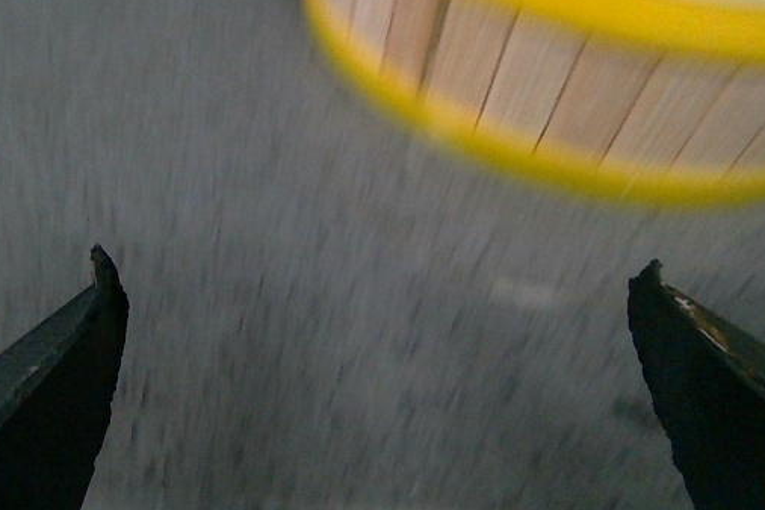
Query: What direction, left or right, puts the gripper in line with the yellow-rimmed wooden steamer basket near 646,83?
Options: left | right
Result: right
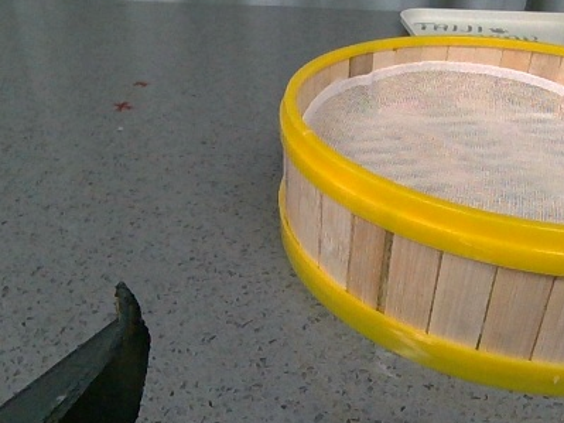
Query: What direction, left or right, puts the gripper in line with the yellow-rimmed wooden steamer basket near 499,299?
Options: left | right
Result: right
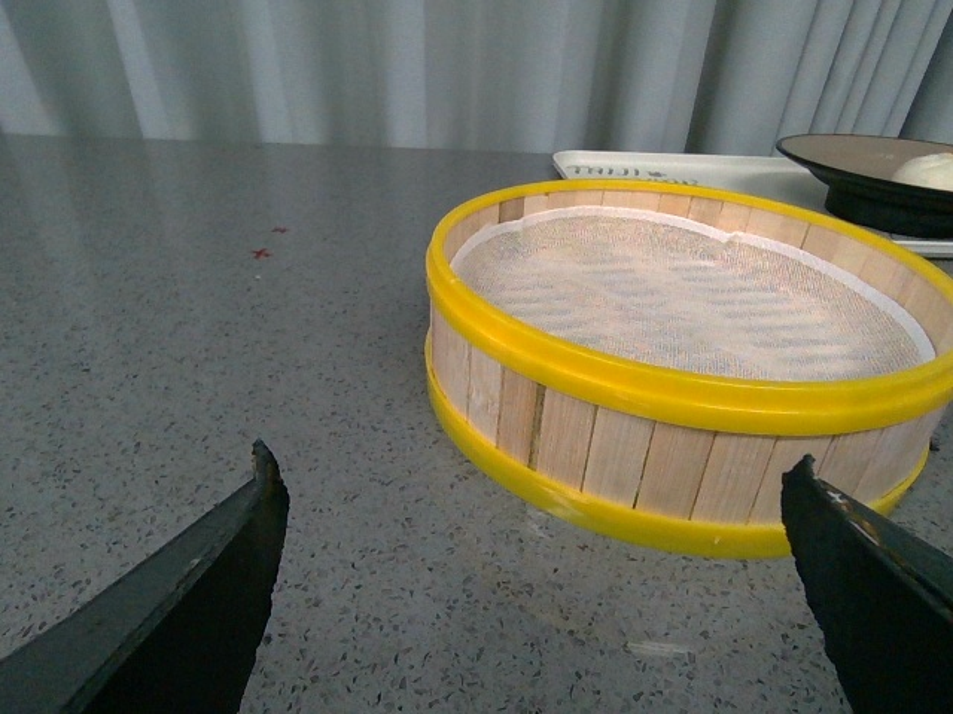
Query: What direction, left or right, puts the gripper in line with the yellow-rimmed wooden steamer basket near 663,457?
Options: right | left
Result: right
